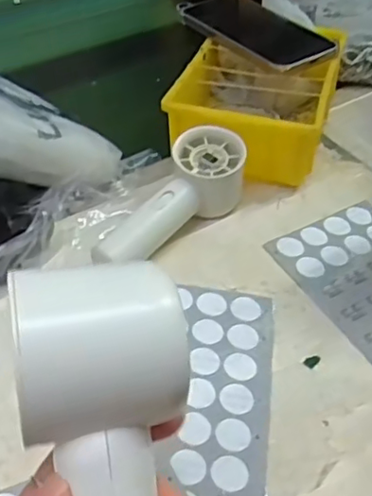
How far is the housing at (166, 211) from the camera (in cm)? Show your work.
Endpoints: (225, 128), (121, 262)
Actual size ≈ 13.1 cm
Size in pixels = √((225 − 121)² + (262 − 128)²) = 170 px
Focal length ≈ 620 px
Distance from the camera = focal length × actual size / size in pixels = 620 × 13.1 / 170 = 47.8 cm
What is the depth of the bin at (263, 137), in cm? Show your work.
Endpoints: (160, 104), (330, 104)
Actual size ≈ 15.8 cm
Size in pixels = 330 − 160 = 170 px
Distance from the camera = focal length × actual size / size in pixels = 620 × 15.8 / 170 = 57.6 cm
